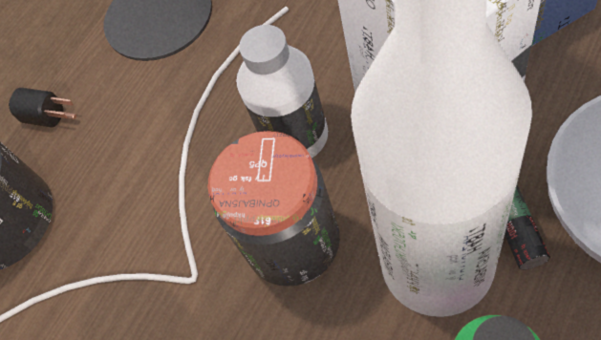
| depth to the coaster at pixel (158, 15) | 0.594 m |
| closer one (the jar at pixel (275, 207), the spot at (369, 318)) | The jar at pixel (275, 207) |
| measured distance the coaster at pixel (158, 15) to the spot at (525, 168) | 0.347 m |
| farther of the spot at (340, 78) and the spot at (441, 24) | The spot at (340, 78) |
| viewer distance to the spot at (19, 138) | 0.560 m |
